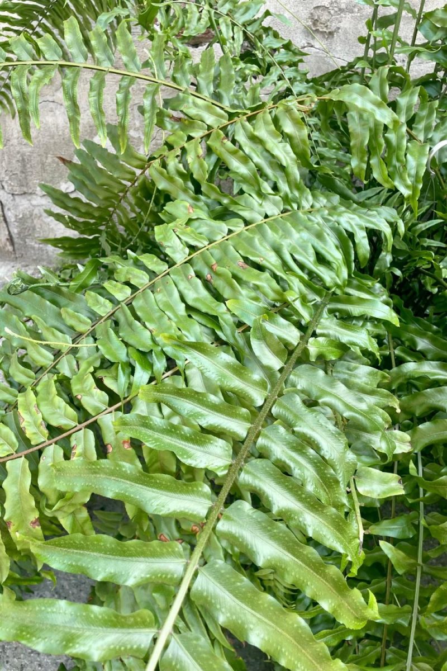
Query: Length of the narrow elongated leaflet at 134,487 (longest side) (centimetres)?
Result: about 11 centimetres
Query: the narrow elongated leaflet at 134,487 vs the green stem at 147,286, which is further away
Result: the green stem
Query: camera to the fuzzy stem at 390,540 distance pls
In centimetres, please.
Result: about 66 centimetres
